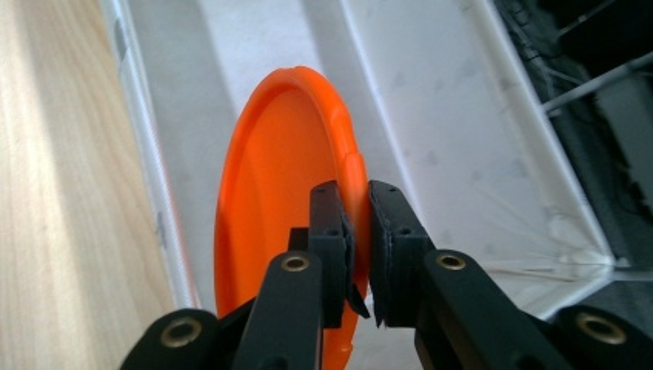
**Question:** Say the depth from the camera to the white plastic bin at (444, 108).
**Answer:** 13.6 in

